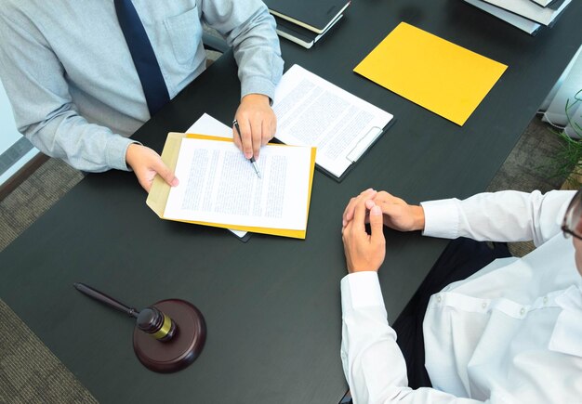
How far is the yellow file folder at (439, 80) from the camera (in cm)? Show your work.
Opposite edges: (379, 43), (485, 97)
Physical size ≈ 30.5 cm
Apparent size = sqrt((485 - 379)^2 + (97 - 43)^2) = 119 px
Focal length ≈ 390 px
Distance = focal length * physical size / apparent size = 390 * 30.5 / 119 = 100.0 cm
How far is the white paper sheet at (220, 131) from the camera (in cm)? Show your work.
Opposite edges: (196, 120), (249, 238)
Physical size ≈ 30.8 cm
Apparent size = sqrt((249 - 196)^2 + (238 - 120)^2) = 129 px
Distance = focal length * physical size / apparent size = 390 * 30.8 / 129 = 93.1 cm
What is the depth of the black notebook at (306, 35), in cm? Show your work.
Opposite edges: (275, 18), (343, 15)
Physical size ≈ 19.0 cm
Apparent size = sqrt((343 - 275)^2 + (18 - 15)^2) = 68 px
Distance = focal length * physical size / apparent size = 390 * 19.0 / 68 = 109.0 cm
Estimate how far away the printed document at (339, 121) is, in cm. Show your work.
Opposite edges: (276, 89), (375, 141)
Physical size ≈ 26.8 cm
Apparent size = sqrt((375 - 276)^2 + (141 - 89)^2) = 112 px
Distance = focal length * physical size / apparent size = 390 * 26.8 / 112 = 93.3 cm
